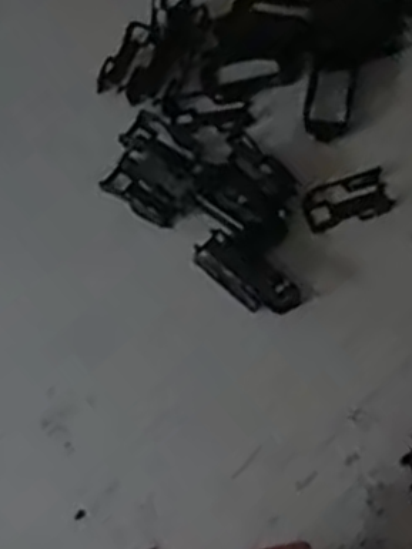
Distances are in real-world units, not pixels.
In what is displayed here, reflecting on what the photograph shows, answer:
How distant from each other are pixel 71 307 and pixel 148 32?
148 mm

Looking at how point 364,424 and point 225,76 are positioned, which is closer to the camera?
point 364,424

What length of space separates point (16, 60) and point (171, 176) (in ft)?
0.337

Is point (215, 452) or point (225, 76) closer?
point (215, 452)

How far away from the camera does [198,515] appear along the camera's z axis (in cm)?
39.2

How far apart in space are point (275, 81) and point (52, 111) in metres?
0.110

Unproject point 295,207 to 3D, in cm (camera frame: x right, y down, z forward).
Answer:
(4.1, -3.1, 43.8)

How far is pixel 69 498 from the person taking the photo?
1.313 ft

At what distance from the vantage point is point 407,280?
0.422m

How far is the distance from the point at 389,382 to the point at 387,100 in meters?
0.140

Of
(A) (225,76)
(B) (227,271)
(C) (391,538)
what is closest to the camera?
(C) (391,538)

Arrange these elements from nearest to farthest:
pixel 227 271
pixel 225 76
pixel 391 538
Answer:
pixel 391 538 → pixel 227 271 → pixel 225 76

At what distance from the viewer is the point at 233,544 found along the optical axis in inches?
15.21

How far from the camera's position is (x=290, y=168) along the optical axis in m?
0.446

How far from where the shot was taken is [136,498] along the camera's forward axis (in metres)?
0.398

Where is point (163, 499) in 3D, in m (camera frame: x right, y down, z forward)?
(-0.017, 0.092, 0.397)

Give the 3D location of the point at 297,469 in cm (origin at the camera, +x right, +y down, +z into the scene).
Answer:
(3.7, 8.0, 39.5)

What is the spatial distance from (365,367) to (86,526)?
132mm

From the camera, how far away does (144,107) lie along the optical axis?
46.4 cm

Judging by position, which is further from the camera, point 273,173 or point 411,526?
point 273,173

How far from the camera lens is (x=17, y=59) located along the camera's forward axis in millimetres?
477

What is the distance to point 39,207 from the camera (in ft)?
1.465

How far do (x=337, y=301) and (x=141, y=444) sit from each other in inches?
4.06
